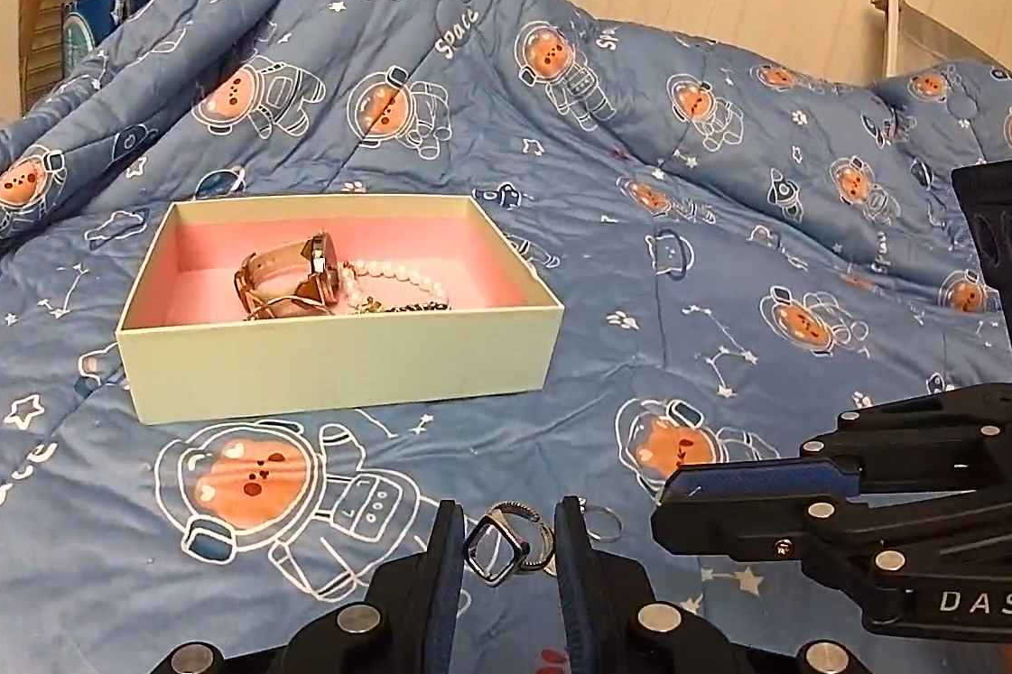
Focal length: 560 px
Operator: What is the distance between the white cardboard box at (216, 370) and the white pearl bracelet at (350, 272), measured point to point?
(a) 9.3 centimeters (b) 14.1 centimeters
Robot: b
